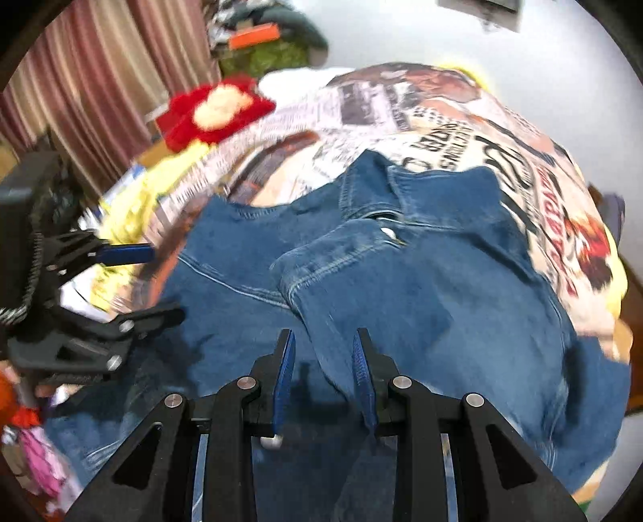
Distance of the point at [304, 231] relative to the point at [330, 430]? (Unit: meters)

Looks like 0.205m.

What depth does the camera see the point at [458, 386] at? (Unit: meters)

0.160m or so.

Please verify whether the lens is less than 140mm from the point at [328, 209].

No.

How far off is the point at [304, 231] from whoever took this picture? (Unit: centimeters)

It's 27.7cm away.

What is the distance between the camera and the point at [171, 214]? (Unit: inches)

Approximately 13.6in.

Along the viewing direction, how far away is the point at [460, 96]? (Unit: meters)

Estimated at 0.401m.

